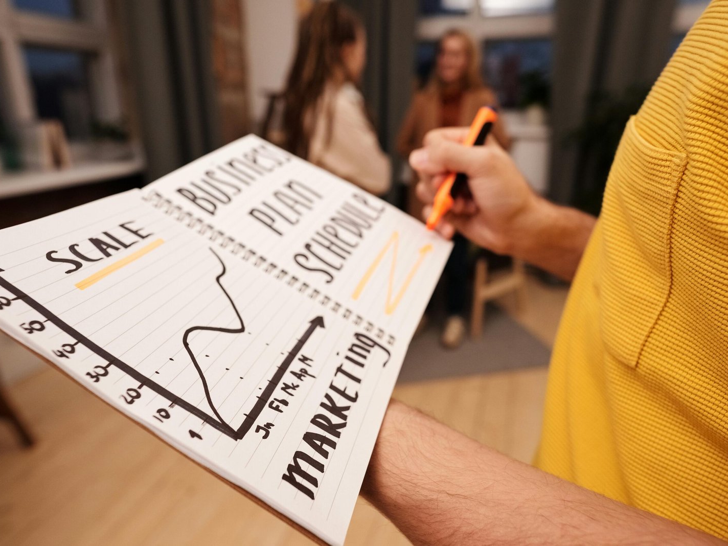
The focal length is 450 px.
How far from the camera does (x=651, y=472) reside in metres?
0.31

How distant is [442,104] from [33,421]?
2.16 metres

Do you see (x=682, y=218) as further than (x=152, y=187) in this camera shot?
No

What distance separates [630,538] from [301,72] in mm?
1684

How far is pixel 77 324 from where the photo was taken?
24cm

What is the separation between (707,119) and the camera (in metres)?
0.26

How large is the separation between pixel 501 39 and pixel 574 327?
2.92 m

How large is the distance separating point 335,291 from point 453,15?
2.97m

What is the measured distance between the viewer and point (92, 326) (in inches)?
9.6

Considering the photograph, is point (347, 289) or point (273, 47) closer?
point (347, 289)

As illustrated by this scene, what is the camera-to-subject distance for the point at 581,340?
412 millimetres

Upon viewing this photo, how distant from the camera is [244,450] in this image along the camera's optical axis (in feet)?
0.77

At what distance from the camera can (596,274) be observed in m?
0.40

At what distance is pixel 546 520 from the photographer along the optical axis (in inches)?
9.3

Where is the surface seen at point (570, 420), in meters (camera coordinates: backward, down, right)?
(-0.40, 0.13, 0.18)

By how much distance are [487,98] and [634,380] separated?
211 centimetres

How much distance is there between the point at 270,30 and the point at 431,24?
3.31 feet

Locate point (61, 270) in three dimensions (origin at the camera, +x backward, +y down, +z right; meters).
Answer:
(-0.26, 0.00, -0.18)

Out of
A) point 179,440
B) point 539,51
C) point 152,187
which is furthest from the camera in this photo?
point 539,51

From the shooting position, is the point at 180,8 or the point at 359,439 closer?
the point at 359,439

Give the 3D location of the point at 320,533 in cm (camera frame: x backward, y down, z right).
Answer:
(-22, 13, -2)

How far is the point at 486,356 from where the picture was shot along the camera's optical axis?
6.23 feet

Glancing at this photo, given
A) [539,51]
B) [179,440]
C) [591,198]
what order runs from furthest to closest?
1. [539,51]
2. [591,198]
3. [179,440]
